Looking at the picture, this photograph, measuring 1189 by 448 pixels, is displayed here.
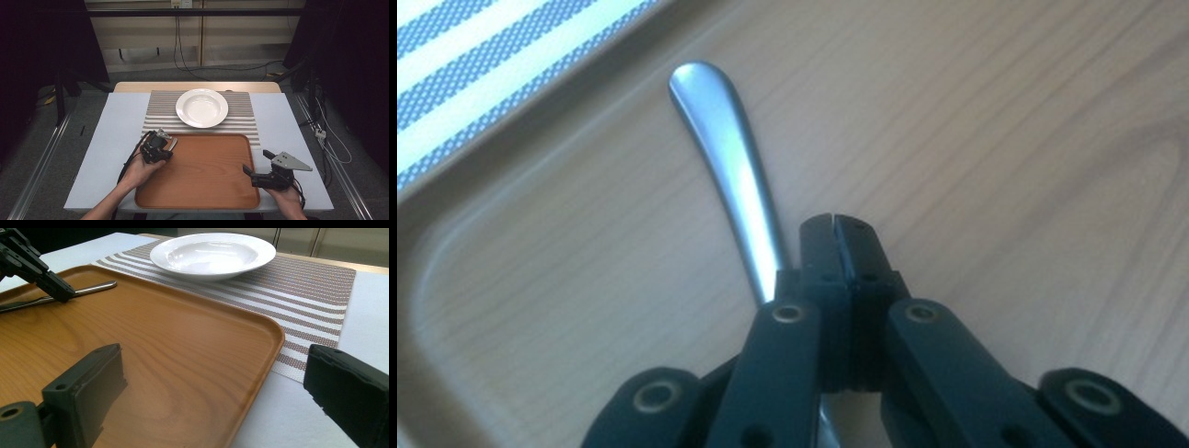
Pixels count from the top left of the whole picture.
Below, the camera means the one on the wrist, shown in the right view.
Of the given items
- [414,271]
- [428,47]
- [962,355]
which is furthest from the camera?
[428,47]

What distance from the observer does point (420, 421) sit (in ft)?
0.31

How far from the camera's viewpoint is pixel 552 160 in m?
0.12

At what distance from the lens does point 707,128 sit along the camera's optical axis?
120 mm

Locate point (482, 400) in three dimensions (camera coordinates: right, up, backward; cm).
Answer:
(-7.8, -4.4, -10.1)

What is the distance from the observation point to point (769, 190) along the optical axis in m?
0.12

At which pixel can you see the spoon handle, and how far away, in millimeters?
[728,178], 116 millimeters

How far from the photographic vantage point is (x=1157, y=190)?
12.6cm

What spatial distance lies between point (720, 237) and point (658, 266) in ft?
0.06

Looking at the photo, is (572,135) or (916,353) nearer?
(916,353)

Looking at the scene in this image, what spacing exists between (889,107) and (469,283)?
0.13m

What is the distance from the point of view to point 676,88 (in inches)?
4.82

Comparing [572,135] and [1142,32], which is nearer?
[572,135]

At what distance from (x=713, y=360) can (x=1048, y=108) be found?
0.427ft

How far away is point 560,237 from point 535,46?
6.7 centimetres

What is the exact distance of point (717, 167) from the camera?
117 mm

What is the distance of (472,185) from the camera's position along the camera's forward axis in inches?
4.32

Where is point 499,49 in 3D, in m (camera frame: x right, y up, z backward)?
(-0.095, 0.056, -0.129)
